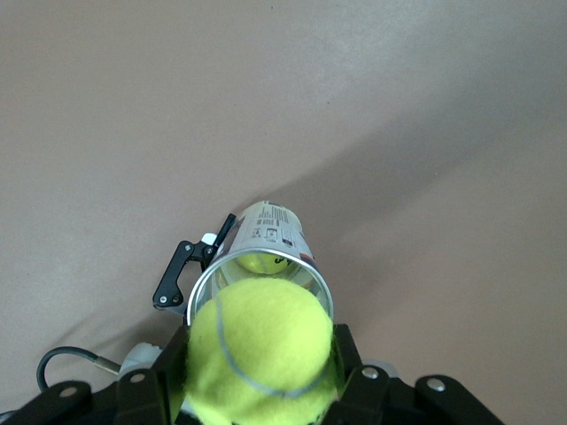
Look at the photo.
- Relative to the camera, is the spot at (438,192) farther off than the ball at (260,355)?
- Yes
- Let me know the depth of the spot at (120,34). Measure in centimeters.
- The spot at (120,34) appears at a camera distance of 34.1 cm.
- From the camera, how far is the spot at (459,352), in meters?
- Seen from the camera, the spot at (459,352) lies at a depth of 0.415 m.
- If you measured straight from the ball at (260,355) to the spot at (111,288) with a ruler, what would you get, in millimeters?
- Straight-line distance, the ball at (260,355) to the spot at (111,288): 325 mm.
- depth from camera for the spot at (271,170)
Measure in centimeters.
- The camera is separated from the spot at (271,170) by 36.9 cm.
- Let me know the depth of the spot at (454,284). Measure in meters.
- From the lens, the spot at (454,284) is about 0.399 m away.
